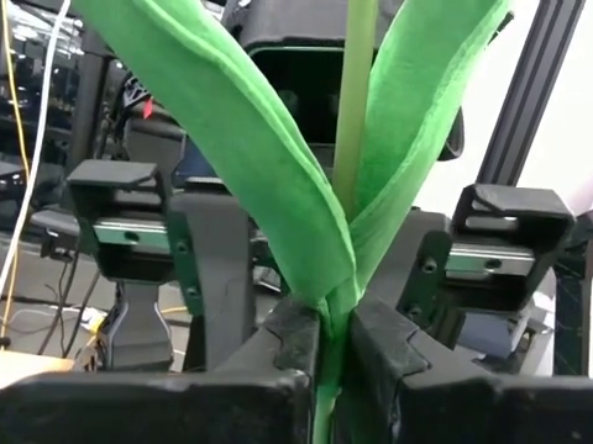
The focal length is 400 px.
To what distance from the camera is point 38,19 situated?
2.707 metres

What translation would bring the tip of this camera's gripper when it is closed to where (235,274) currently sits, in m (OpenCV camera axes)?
(-0.030, -0.002, 0.029)

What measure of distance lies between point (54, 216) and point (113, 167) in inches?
28.78

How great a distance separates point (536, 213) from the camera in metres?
0.147

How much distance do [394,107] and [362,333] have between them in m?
0.048

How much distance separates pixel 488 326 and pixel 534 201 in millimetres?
2174

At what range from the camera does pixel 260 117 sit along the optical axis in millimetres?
75

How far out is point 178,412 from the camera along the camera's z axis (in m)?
0.035

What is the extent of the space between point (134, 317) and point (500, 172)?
0.435 metres

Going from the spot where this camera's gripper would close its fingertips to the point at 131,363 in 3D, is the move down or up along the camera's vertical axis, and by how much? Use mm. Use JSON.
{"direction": "down", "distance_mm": 133}

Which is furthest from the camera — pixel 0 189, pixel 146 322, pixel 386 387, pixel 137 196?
pixel 0 189

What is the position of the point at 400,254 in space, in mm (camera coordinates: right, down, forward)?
(35, 11, 133)

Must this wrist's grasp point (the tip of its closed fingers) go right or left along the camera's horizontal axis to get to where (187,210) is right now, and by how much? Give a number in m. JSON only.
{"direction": "left", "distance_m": 0.048}

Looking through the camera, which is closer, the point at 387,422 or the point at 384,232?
the point at 387,422

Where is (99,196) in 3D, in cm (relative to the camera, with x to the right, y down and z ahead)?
(-7.4, -0.9, 14.8)

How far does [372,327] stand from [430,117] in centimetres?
4.6

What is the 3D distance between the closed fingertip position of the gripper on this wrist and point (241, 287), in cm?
3.9

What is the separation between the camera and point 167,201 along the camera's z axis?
0.502 ft

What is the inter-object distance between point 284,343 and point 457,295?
11.5 cm

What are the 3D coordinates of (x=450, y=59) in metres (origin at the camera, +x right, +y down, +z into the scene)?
(0.032, -0.034, 0.083)

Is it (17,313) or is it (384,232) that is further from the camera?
(17,313)

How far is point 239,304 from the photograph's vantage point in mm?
135

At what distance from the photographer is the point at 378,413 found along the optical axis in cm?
6.9

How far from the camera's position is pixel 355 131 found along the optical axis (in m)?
0.085

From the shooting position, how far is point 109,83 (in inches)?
31.79

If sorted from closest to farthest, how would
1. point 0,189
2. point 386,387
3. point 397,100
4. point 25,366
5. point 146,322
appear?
point 386,387 → point 397,100 → point 146,322 → point 25,366 → point 0,189

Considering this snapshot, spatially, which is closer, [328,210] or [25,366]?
[328,210]
